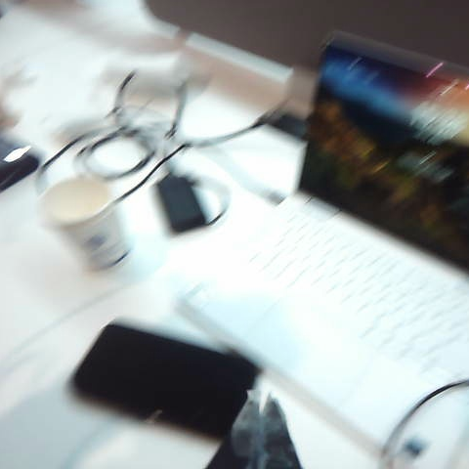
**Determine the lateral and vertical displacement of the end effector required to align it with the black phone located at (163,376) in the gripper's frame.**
Left: 4.8 inches, down: 9.7 inches.

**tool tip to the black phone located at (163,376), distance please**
About 13.8 inches.

